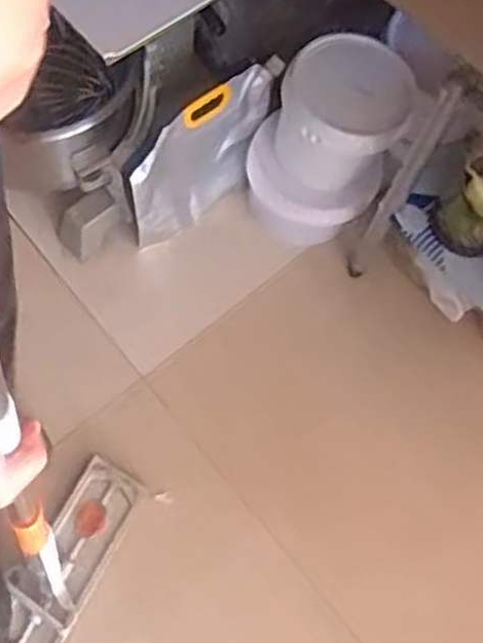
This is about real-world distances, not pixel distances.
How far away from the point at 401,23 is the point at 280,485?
31.24 inches

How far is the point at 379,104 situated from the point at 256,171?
25.8 centimetres

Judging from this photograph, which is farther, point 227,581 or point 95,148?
point 227,581

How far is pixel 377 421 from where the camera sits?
1504 millimetres

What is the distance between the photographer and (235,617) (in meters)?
1.436

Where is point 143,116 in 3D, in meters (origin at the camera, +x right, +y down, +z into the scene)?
(-0.162, -0.340, 1.291)

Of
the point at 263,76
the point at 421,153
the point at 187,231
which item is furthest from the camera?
the point at 187,231

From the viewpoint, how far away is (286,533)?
54.90 inches

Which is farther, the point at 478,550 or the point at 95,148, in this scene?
the point at 478,550

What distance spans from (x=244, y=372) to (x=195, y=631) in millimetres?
452

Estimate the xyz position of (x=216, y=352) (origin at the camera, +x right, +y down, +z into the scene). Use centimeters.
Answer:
(-4.9, 5.4, 147.9)

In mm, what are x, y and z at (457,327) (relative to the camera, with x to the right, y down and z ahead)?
(382, 4, 1510)

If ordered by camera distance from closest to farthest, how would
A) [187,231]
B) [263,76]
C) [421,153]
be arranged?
[421,153] < [263,76] < [187,231]

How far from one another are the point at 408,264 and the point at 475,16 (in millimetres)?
555

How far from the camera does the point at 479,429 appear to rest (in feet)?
4.864

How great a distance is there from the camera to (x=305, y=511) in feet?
4.669

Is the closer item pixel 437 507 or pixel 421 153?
pixel 421 153

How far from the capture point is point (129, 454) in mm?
1431

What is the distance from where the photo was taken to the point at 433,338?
1523 mm

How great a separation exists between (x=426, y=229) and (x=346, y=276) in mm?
272

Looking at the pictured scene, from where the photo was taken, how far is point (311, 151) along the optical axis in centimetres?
140.7

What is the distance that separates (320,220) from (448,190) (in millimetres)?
253

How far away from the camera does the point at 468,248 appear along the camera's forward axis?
1.248 metres
